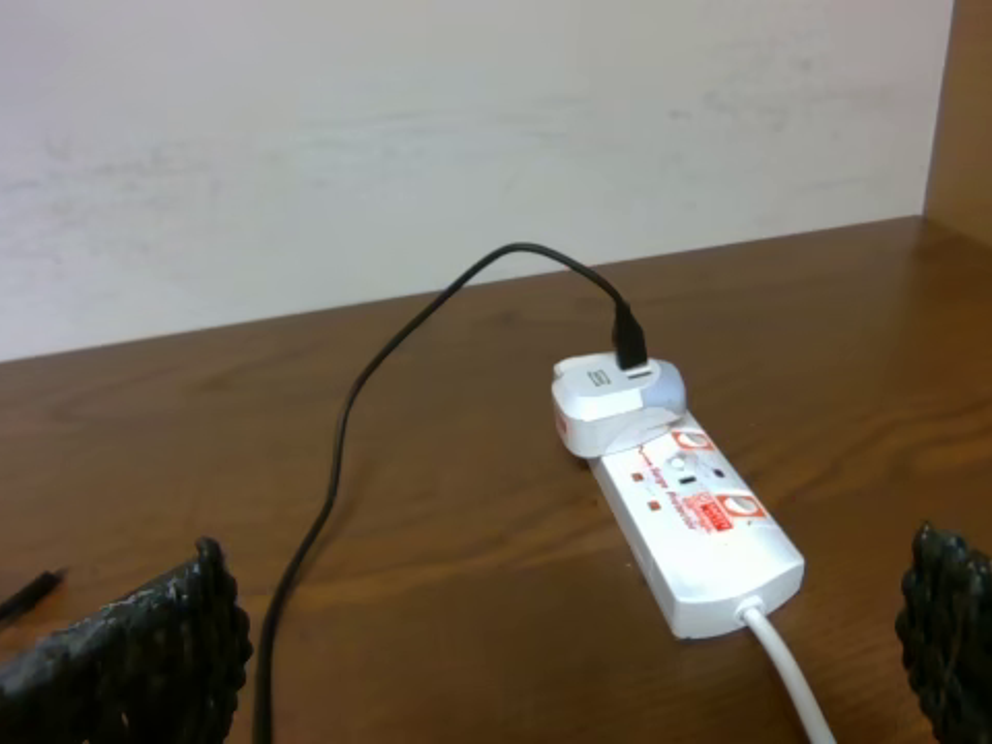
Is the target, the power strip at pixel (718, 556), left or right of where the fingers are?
right
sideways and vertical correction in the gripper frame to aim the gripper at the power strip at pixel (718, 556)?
right by 6.7 cm; down by 12.1 cm
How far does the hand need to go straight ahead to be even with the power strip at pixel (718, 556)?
approximately 15.5 cm
